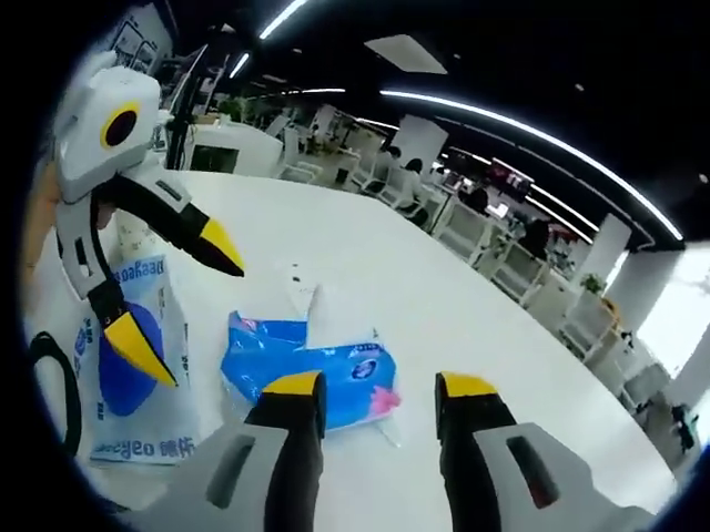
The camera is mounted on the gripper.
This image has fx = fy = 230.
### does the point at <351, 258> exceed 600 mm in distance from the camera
No.

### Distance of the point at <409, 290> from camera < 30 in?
Yes.

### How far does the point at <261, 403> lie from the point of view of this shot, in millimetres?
Around 70 mm.

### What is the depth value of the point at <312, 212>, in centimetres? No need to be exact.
Around 52 cm.

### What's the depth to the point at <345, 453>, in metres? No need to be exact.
Around 0.15 m.

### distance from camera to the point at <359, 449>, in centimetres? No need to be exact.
Around 16 cm.

